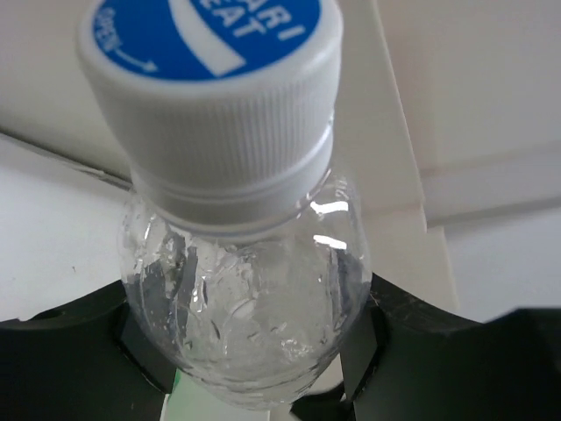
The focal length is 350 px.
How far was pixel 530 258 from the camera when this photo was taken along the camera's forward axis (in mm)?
1237

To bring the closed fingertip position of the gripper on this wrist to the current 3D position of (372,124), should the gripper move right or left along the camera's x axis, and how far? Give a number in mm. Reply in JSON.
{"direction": "right", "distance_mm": 196}

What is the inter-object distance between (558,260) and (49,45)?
1.543m

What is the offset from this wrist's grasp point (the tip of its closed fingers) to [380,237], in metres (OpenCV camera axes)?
(0.308, 0.050, 0.824)

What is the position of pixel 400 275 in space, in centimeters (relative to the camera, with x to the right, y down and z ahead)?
(34.1, 16.7, 92.6)

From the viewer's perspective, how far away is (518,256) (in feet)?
4.108

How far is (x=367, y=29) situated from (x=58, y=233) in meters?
0.562

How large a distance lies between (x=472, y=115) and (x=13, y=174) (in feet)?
2.945

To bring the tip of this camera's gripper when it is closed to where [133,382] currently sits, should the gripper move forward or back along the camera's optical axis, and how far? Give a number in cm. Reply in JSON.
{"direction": "back", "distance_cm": 8.8}

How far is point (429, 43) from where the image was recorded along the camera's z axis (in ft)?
1.963

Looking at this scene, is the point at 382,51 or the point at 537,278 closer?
the point at 382,51

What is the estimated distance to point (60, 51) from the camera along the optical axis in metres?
0.359

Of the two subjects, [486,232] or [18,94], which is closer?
[18,94]

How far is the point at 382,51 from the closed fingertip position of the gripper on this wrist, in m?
0.485

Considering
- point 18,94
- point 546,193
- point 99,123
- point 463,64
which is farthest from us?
point 546,193

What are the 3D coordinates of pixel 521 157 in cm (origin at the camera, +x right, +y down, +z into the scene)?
(69.7, -15.9, 96.0)

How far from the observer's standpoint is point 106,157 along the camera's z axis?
0.593 m

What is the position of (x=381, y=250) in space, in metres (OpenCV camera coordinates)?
(0.302, 0.103, 0.963)

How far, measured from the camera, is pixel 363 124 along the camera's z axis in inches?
25.83

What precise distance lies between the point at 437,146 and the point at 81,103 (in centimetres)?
80.4

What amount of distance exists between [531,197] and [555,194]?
0.072 m

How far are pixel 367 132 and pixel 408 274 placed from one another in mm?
438

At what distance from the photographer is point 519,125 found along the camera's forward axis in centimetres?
82.8

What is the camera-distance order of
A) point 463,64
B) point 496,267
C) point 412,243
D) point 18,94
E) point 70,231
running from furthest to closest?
point 496,267 > point 412,243 > point 463,64 > point 70,231 > point 18,94

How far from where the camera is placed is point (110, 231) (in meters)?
0.632

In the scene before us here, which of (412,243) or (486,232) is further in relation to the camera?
(486,232)

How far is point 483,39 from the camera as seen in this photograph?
60.1 cm
